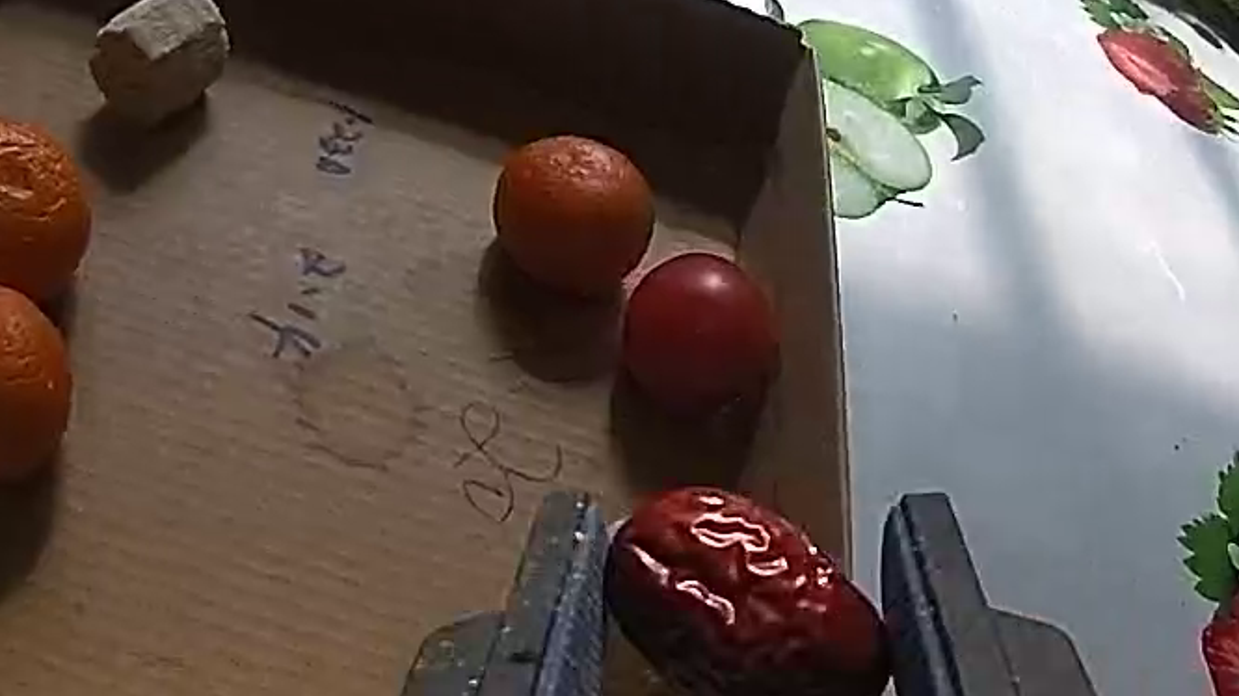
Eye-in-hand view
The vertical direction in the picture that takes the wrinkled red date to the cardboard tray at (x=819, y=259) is up.
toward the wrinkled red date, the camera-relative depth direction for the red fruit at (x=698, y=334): closer
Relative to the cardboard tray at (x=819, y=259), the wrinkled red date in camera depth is closer.
